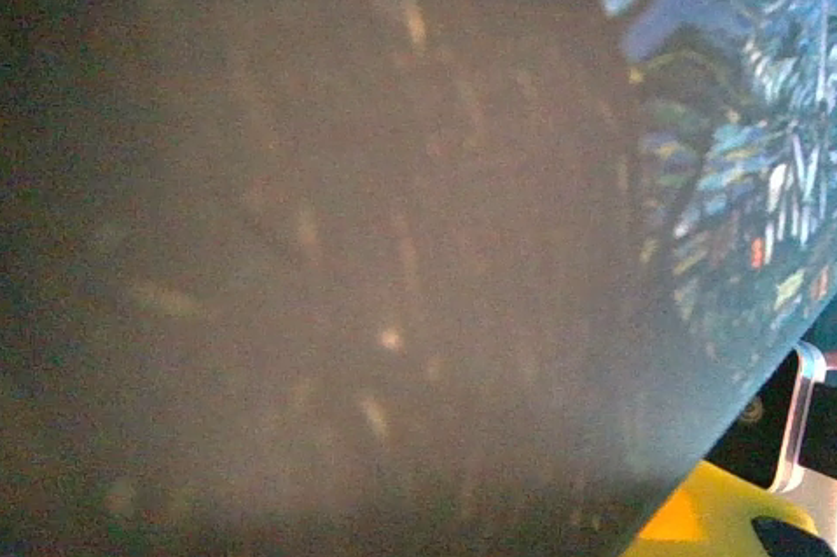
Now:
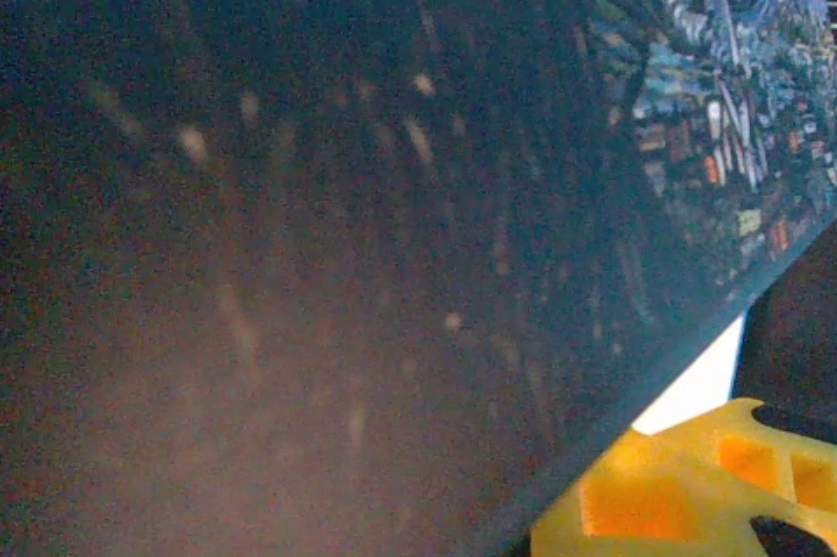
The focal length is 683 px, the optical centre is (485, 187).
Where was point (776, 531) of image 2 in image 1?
on the gripper
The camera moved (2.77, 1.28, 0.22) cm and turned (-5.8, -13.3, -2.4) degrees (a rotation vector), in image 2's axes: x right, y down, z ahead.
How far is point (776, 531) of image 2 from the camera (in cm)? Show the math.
Match in image 1: it moves with the camera, so can't triangulate
Depth by eye ≈ 6.0 cm
